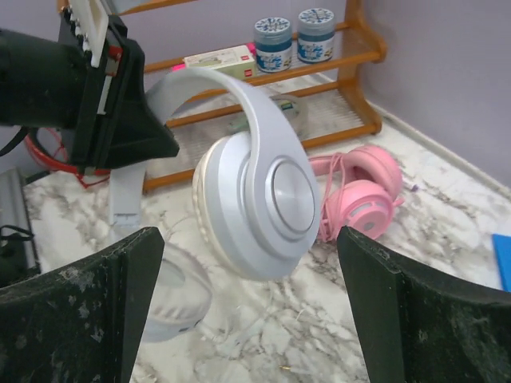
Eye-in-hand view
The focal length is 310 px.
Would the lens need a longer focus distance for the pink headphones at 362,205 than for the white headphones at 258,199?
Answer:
yes
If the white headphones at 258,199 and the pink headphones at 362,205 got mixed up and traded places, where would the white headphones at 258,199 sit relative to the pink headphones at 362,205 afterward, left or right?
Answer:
right
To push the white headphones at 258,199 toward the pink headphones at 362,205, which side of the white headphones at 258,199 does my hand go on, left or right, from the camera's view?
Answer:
left
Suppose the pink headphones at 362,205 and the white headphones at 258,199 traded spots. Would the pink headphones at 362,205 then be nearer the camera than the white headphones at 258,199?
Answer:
yes
